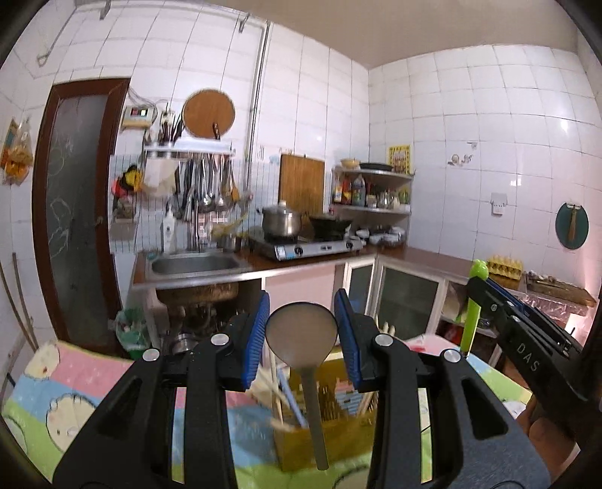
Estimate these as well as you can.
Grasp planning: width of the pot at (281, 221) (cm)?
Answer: about 22.6 centimetres
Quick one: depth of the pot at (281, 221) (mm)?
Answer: about 1323 millimetres
